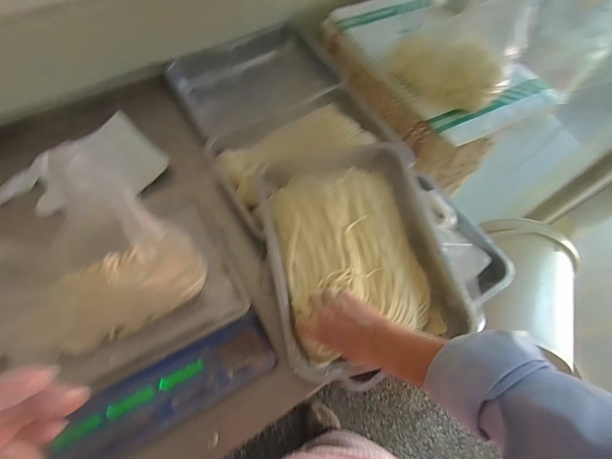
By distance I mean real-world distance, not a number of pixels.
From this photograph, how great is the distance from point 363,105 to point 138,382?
0.731 meters

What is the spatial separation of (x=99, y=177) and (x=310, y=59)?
2.117 ft

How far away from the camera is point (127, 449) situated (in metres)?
0.485

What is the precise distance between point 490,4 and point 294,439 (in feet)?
4.370

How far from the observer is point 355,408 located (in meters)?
1.231

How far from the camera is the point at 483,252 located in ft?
2.035

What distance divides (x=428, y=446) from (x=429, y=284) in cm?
96.8

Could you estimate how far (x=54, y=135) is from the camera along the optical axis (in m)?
0.819

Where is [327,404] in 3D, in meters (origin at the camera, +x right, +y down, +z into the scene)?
(0.080, 0.638, 1.192)

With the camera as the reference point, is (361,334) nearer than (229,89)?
Yes

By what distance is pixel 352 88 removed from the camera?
82.6cm

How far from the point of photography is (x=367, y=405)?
1237 millimetres

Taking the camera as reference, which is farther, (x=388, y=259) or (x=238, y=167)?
(x=238, y=167)

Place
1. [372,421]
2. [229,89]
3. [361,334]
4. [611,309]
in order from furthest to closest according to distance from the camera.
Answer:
[611,309] → [372,421] → [229,89] → [361,334]

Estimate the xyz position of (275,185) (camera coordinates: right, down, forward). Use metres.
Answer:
(-0.059, -0.087, 0.641)

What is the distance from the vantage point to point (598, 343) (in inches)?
56.11

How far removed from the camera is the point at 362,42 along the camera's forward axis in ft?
2.669

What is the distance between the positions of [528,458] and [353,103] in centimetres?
74.6

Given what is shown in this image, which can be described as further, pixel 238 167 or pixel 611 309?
pixel 611 309

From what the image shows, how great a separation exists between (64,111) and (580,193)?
1.360 meters

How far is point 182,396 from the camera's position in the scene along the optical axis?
1.649ft

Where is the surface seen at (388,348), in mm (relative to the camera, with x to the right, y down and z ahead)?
(94, 134, 369)

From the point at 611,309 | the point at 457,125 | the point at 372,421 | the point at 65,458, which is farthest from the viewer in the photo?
the point at 611,309
